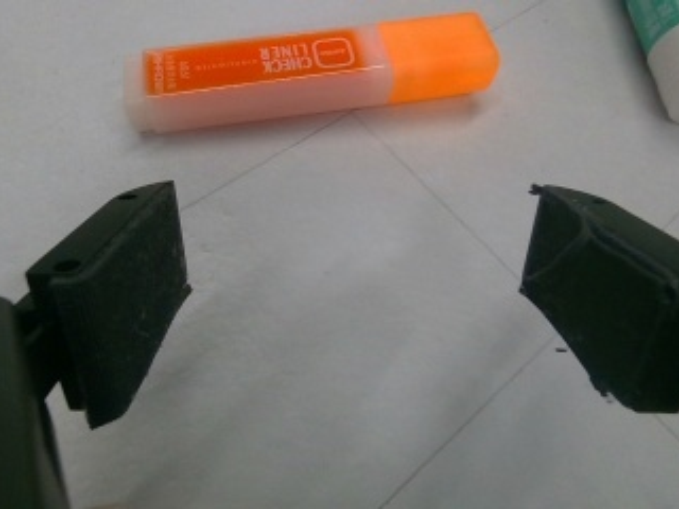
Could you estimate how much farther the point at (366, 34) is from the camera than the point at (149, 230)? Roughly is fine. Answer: 67mm.
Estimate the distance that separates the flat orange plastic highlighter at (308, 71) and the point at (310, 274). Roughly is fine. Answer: 61mm.
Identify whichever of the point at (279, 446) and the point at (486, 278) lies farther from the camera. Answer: The point at (486, 278).
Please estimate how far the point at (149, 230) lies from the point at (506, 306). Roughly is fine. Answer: 96mm.
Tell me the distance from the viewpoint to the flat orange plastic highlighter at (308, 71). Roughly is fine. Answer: 137mm.
